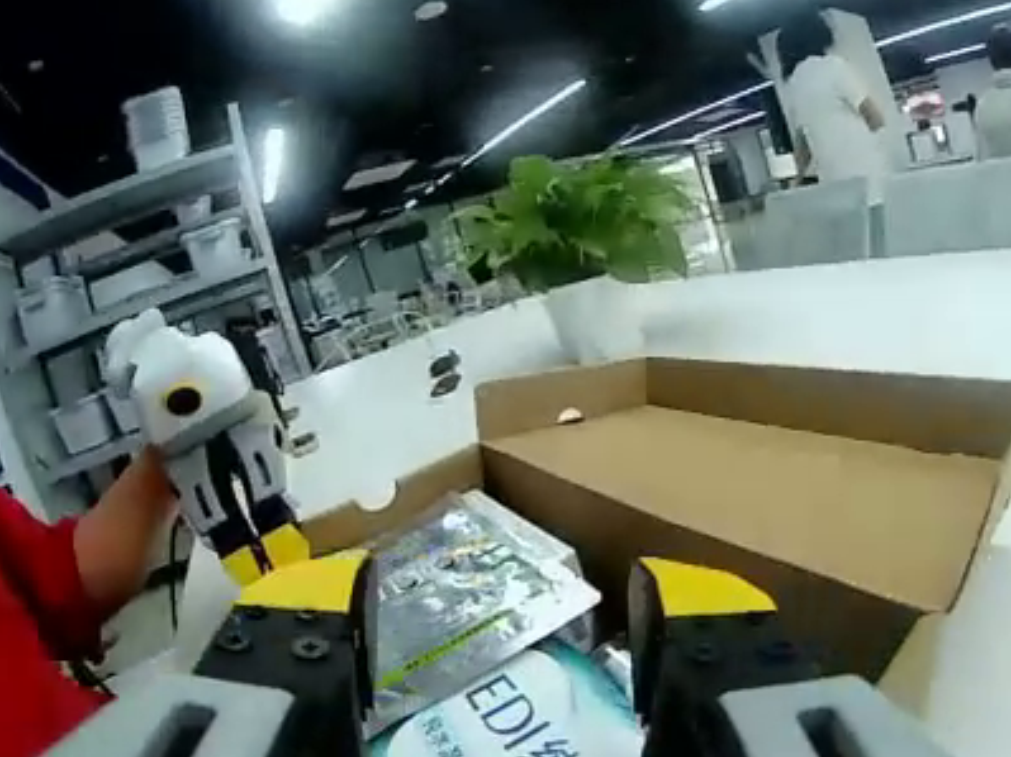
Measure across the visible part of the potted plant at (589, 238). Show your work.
True span ≈ 25.3 cm
Endpoints: (540, 292), (655, 168)
Span in pixels = √((655 - 540)² + (292 - 168)²) = 169 px
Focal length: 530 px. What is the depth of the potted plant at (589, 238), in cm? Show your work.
Depth = focal length · true span / span in pixels = 530 · 25.3 / 169 = 79.3 cm
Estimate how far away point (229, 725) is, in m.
0.045
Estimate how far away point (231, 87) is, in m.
2.972
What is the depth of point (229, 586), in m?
0.401
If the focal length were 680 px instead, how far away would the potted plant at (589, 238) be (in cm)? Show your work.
Depth = focal length · true span / span in pixels = 680 · 25.3 / 169 = 101.8 cm
